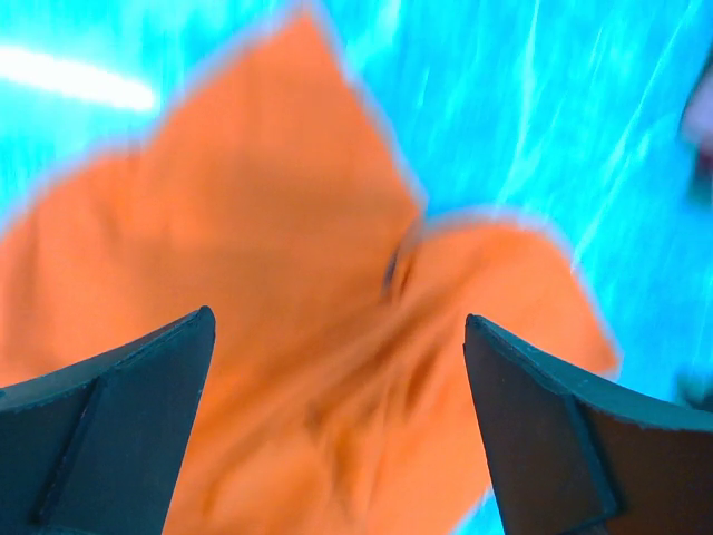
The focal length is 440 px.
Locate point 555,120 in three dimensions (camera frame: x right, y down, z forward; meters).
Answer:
(0.155, -0.115, 0.335)

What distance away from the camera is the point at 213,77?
0.235 meters

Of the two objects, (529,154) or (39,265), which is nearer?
(39,265)

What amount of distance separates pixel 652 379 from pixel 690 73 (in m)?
0.315

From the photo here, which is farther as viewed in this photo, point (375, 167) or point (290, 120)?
point (375, 167)

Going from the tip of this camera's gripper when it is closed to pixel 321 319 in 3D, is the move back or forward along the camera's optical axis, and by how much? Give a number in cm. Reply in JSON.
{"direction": "forward", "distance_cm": 14.8}

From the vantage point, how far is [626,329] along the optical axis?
43.9 centimetres

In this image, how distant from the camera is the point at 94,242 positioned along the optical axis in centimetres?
23.3

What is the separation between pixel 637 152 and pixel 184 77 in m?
0.371

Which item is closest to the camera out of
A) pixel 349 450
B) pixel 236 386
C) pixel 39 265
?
pixel 39 265

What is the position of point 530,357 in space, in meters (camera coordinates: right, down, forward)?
(0.041, 0.020, 0.102)

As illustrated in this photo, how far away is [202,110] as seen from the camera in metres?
0.238

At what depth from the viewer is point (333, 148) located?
27.2 cm

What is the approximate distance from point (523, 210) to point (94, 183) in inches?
11.60

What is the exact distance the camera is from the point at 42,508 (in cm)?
7.2

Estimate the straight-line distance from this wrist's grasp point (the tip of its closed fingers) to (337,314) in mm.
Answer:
153

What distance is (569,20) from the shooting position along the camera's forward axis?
316 millimetres

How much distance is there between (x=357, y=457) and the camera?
328 mm

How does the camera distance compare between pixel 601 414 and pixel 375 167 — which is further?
pixel 375 167

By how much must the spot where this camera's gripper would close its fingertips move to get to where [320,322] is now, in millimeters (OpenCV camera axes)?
(-18, 18, 149)

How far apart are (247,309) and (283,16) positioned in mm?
172

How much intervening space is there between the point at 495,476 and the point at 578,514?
4.5cm

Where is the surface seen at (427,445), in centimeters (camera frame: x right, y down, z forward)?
(6.2, 14.9, 37.1)

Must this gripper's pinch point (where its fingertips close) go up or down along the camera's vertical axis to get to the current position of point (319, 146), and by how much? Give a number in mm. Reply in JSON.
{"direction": "up", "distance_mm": 94}

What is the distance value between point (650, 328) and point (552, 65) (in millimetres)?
301

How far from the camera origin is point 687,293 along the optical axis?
46.6 cm

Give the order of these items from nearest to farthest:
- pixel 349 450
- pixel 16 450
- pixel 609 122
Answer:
pixel 16 450
pixel 349 450
pixel 609 122
